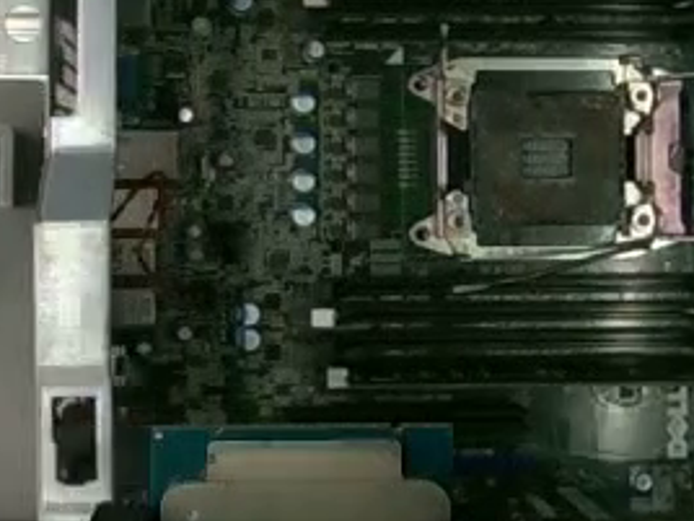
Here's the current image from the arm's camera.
[request] In terms of depth, which comes first from the camera: pixel [617, 208] or pixel [221, 452]? Answer in a sentence.
[reply] Pixel [221, 452] sits closer.
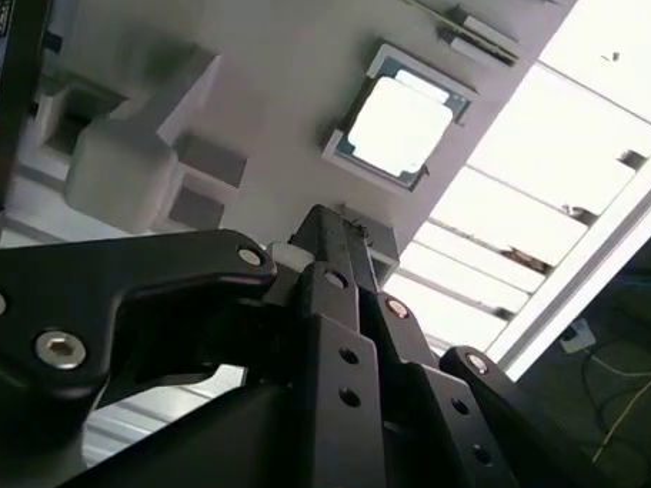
[request] In terms of depth, which comes first from the camera: pixel [626, 16] or pixel [36, 251]? Answer in a sentence.
[reply] Pixel [36, 251] sits closer.
